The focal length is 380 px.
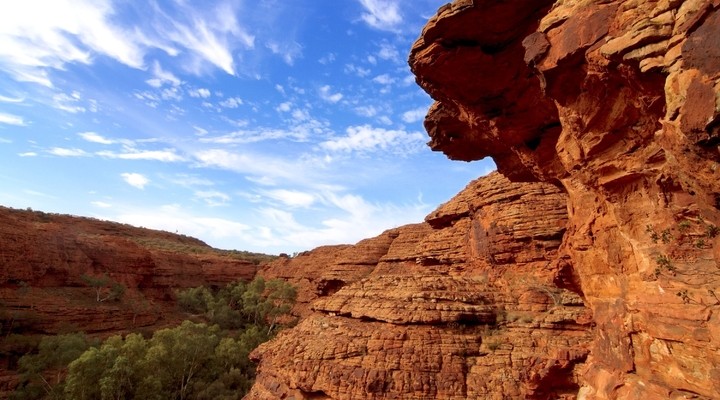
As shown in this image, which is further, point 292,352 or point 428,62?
point 292,352

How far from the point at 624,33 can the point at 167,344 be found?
29.3 metres

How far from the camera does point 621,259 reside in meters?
8.06

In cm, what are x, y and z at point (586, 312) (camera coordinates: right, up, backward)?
(955, -475, -1595)

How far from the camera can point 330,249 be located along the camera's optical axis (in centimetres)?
5609

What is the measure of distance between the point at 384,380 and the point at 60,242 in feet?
134

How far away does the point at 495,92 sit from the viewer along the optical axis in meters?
10.4

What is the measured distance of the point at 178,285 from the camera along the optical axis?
50281mm

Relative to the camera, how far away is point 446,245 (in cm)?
2719

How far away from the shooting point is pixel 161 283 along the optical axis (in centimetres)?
4794

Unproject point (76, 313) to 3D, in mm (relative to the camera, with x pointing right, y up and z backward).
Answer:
(-24619, -9856, -32844)

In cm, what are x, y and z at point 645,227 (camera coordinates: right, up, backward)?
(555, -53, -736)

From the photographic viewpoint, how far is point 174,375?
83.5 feet

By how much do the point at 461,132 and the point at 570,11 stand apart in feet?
20.7

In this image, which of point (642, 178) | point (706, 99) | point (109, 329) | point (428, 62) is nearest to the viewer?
point (706, 99)

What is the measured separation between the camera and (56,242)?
38.9m

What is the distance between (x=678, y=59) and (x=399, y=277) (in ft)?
53.1

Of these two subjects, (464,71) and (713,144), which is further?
(464,71)

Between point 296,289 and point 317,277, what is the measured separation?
11.5 feet

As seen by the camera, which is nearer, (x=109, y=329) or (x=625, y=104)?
(x=625, y=104)

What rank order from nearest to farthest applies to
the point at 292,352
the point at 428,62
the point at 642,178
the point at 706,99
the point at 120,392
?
the point at 706,99, the point at 642,178, the point at 428,62, the point at 292,352, the point at 120,392

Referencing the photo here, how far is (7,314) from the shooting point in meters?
29.7

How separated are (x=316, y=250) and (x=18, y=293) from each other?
34073 mm
